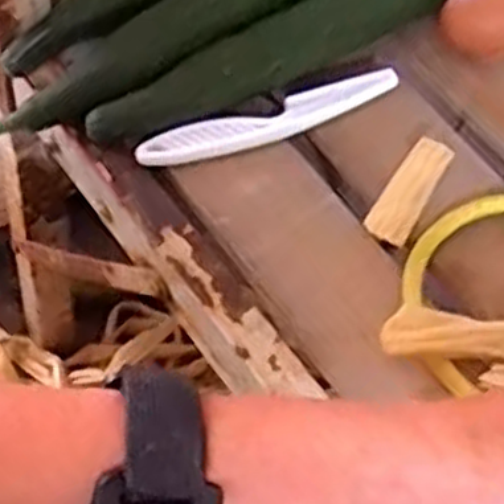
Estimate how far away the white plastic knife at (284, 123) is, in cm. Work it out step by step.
Edges: (137, 161), (398, 84)
Physical size parallel to the image plane ≈ 13.2 cm
Size in pixels = √((398 − 137)² + (161 − 84)²) = 272 px
Focal length ≈ 950 px
Depth = focal length × physical size ÷ size in pixels = 950 × 13.2 ÷ 272 = 46.1 cm
